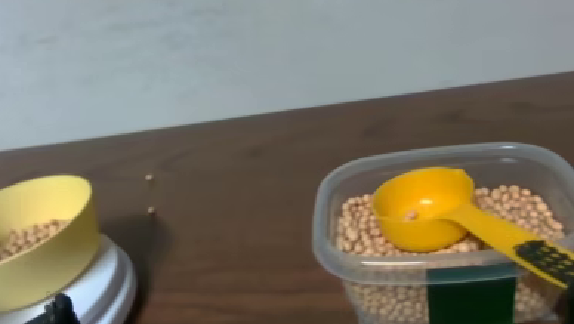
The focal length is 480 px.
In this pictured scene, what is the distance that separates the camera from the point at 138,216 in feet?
1.558

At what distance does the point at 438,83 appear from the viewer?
584mm

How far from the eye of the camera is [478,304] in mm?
252

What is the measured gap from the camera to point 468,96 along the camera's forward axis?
1.793 ft

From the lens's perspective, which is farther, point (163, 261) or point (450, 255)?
point (163, 261)

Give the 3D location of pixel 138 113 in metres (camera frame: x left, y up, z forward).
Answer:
(0.199, 0.065, 0.657)

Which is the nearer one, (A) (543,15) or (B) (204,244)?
(B) (204,244)

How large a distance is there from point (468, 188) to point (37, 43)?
56.6 cm

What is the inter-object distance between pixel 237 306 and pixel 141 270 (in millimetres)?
105

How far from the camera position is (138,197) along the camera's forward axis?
51.1 cm

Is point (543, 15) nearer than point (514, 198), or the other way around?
point (514, 198)

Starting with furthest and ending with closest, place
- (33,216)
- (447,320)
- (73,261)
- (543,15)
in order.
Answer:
1. (543,15)
2. (33,216)
3. (73,261)
4. (447,320)

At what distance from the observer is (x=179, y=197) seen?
0.491 metres

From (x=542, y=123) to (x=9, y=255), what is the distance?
48.0cm

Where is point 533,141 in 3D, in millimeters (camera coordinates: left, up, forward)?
(-230, 19, 435)

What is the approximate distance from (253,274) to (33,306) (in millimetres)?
149

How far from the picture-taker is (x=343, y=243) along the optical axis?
0.949 ft

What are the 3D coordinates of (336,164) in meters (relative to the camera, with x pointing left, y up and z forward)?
(-0.050, -0.003, 0.479)

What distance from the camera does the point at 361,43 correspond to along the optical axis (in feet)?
1.876

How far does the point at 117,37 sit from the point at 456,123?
41.7 centimetres

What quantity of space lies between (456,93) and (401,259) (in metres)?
0.368

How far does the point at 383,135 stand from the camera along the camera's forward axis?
20.10 inches

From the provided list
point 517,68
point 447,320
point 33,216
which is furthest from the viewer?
point 517,68
